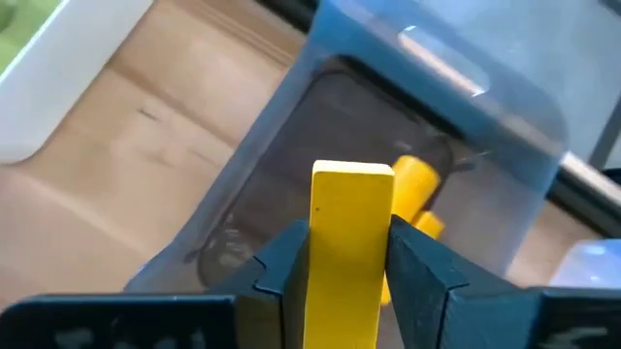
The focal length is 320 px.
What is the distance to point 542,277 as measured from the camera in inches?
9.20

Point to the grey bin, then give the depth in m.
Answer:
(290, 174), 0.214 m

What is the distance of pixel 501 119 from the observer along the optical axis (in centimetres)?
18.4

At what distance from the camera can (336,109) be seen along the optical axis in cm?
22.0

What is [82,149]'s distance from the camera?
199mm

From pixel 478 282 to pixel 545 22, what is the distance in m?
1.547

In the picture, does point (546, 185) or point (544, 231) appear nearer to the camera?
point (546, 185)

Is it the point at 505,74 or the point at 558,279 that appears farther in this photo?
the point at 558,279

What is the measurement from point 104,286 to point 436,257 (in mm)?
208

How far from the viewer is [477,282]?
0.205 feet

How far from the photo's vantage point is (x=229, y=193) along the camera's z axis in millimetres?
209

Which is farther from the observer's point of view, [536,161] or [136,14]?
[136,14]

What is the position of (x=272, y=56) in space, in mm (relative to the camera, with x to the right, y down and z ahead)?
(-31, -83, 220)

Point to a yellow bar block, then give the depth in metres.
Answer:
[350,241], 0.094 metres

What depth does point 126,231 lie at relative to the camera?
0.199 metres

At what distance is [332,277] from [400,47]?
140mm

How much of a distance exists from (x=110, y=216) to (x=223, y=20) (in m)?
0.151

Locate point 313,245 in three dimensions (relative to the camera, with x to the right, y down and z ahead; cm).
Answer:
(-0.1, 2.1, 9.3)

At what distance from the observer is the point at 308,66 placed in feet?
0.671
